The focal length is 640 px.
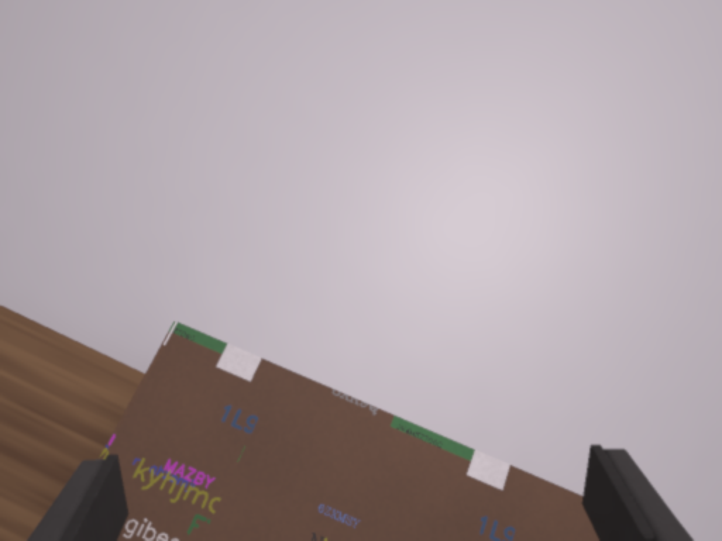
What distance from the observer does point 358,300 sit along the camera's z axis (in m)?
0.166

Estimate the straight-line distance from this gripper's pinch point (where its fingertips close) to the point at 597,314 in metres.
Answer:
0.103

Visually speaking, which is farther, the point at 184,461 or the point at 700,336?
the point at 700,336

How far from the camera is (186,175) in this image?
6.81 inches

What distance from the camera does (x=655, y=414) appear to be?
0.163 metres

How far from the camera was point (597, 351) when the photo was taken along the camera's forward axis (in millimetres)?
168

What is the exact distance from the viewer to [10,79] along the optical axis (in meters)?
0.178

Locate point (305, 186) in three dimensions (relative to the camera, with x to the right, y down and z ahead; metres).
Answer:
(-0.015, -0.023, 0.176)

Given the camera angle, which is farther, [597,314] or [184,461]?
[597,314]

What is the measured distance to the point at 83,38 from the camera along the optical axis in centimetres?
18.5

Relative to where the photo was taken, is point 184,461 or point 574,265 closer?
point 184,461

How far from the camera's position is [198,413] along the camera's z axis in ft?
0.378

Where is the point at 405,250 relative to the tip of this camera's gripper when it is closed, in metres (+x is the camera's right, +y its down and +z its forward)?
(0.013, -0.036, 0.079)

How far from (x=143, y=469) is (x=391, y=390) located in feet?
0.216

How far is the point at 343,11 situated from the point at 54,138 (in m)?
0.093

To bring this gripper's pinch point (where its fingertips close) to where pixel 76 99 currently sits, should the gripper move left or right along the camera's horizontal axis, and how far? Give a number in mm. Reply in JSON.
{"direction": "left", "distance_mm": 78}

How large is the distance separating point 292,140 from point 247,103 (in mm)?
17

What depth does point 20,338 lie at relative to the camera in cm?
15.1

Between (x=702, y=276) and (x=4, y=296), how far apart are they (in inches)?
7.27

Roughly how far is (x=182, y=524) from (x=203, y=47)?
0.136 m

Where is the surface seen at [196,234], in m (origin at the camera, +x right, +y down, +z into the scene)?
(-0.043, -0.009, 0.167)

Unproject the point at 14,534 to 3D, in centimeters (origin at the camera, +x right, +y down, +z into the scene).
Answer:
(-7.4, 5.7, 13.6)

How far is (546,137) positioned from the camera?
190 millimetres

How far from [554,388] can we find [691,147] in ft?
0.296
